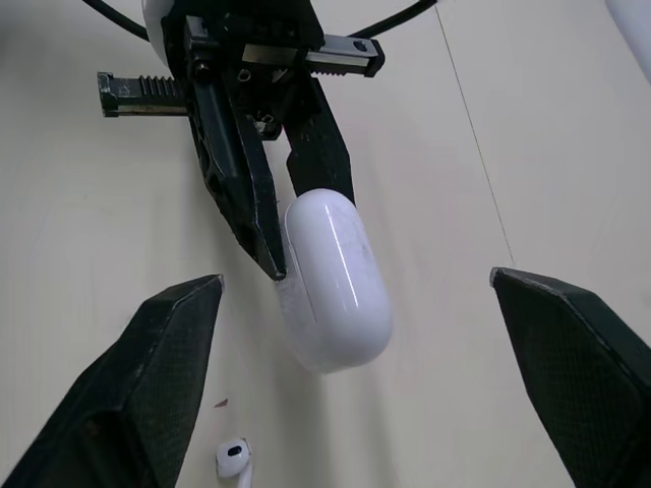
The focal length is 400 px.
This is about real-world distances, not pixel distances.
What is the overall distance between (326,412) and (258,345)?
0.166 feet

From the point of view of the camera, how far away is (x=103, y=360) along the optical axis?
0.06 meters

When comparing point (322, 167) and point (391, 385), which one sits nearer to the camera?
point (322, 167)

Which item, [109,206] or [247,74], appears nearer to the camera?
[247,74]

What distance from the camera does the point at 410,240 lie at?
0.28 meters

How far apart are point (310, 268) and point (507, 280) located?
49mm

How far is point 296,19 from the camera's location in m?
0.13

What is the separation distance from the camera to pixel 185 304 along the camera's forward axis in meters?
0.08

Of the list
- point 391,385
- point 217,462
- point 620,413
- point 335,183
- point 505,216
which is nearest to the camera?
point 620,413

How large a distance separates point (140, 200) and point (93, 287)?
0.05 metres

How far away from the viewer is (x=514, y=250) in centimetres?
32.5

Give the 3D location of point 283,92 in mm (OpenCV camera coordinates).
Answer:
(-17, -59, 153)

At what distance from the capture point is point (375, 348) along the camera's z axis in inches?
3.92

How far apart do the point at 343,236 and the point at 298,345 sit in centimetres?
3.2

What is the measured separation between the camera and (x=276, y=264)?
0.363 feet

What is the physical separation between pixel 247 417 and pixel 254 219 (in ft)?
0.41

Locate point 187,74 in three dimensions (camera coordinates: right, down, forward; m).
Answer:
(-0.047, -0.057, 0.133)

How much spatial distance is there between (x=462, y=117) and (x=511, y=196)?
88mm

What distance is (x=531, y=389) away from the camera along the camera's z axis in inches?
3.33

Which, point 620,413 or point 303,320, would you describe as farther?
point 303,320

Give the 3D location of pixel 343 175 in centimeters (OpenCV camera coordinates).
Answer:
(0.6, -2.4, 13.7)

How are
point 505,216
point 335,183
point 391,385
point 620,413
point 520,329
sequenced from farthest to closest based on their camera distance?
point 505,216 > point 391,385 > point 335,183 > point 520,329 > point 620,413

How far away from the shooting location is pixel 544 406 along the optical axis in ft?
0.26
